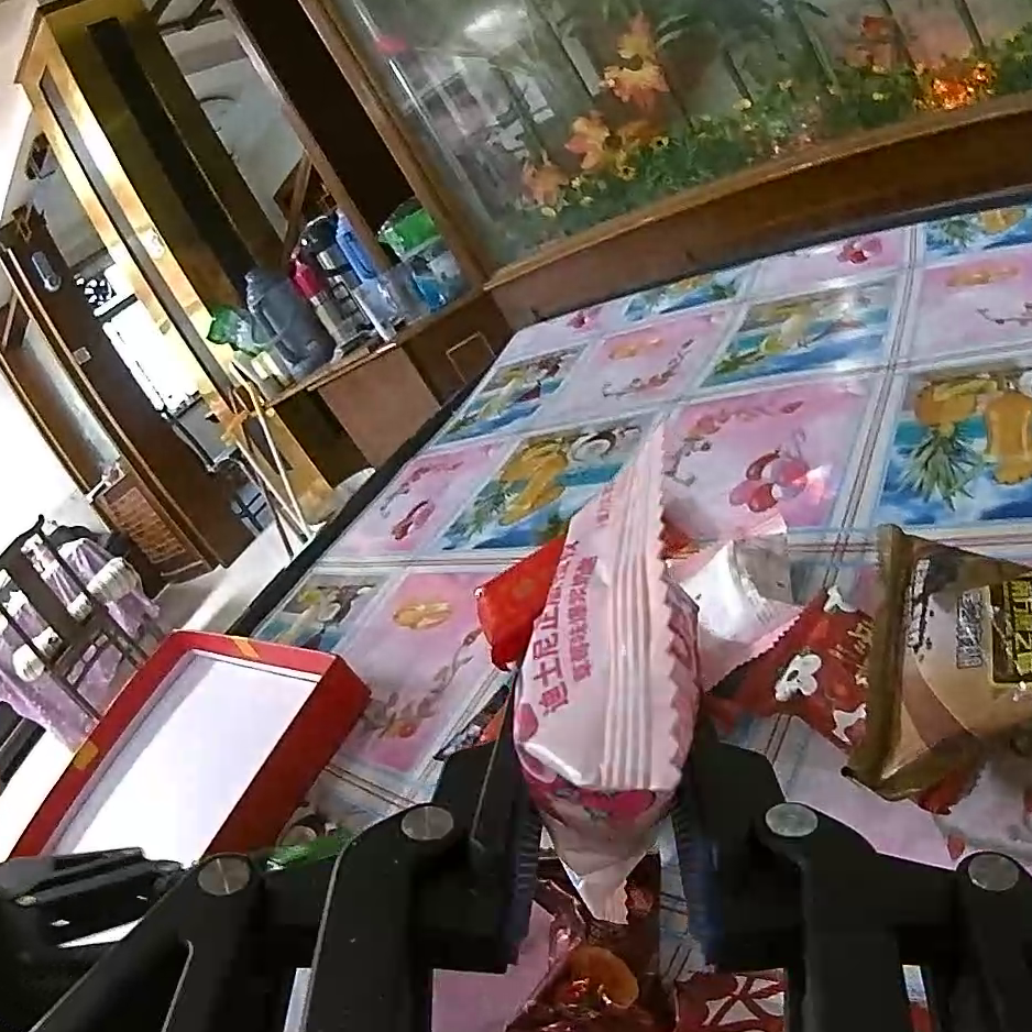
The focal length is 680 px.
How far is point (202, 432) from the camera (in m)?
3.54
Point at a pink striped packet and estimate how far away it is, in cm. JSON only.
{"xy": [616, 644], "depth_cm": 9.4}
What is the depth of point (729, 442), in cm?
36.4
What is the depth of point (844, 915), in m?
0.06
